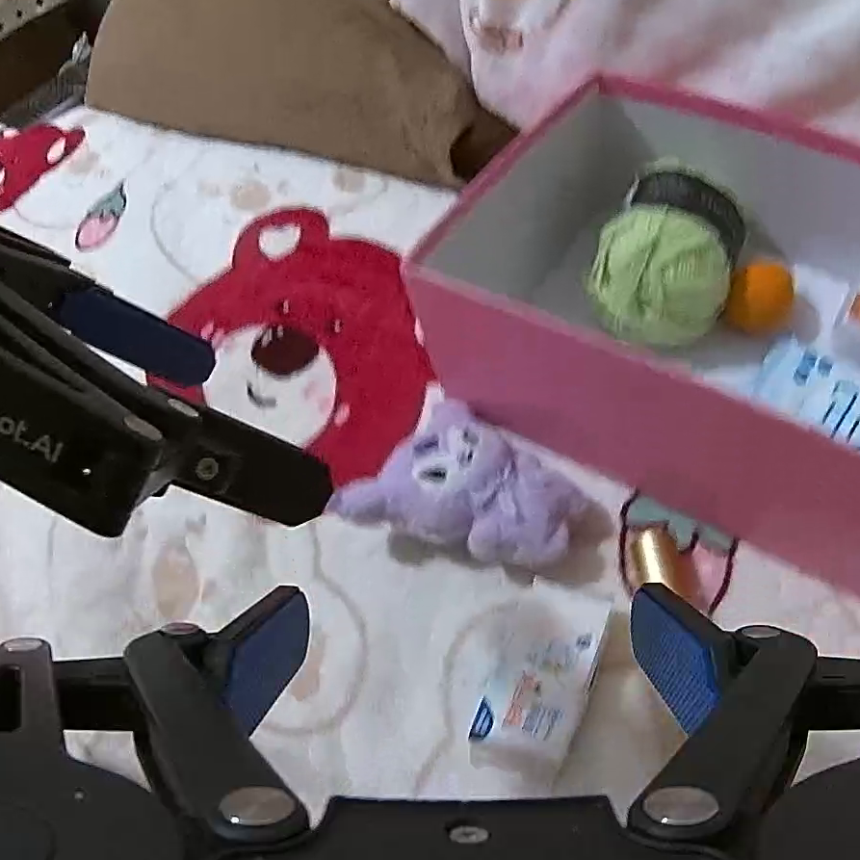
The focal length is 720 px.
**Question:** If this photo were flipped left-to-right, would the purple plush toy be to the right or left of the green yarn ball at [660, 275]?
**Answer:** Right

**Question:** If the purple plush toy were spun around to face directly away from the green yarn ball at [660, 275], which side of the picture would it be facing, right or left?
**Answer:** Left

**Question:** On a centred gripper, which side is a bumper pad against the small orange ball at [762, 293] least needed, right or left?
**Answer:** Left

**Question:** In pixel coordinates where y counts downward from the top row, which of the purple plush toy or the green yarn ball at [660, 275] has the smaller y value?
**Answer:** The green yarn ball

